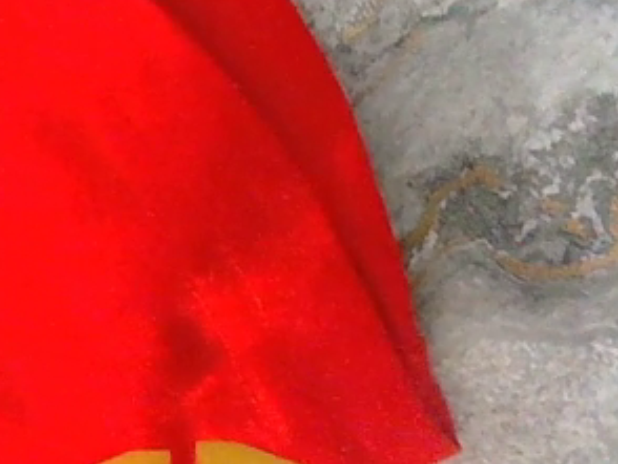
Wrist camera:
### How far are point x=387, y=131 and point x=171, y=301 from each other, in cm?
4.0 cm.

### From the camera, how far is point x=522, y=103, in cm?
11.8 cm.

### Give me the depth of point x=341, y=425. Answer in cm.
12.4 cm.

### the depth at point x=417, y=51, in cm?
11.9 cm.

